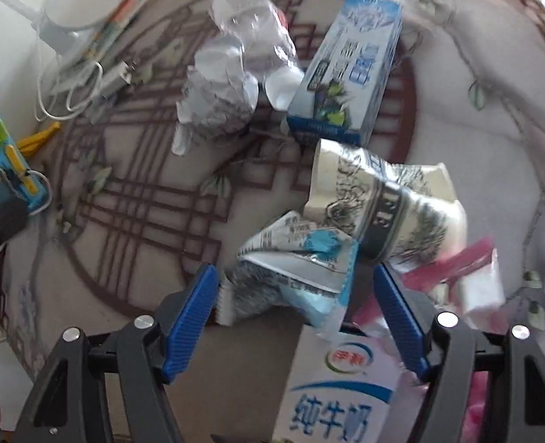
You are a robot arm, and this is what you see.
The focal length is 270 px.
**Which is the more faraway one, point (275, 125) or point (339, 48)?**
point (275, 125)

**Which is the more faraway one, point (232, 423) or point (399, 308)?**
point (232, 423)

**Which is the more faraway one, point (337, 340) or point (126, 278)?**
point (126, 278)

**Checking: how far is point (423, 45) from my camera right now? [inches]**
7.0 inches

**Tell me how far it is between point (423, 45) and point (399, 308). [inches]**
8.9 inches

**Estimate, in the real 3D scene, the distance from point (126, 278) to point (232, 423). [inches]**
5.6 inches

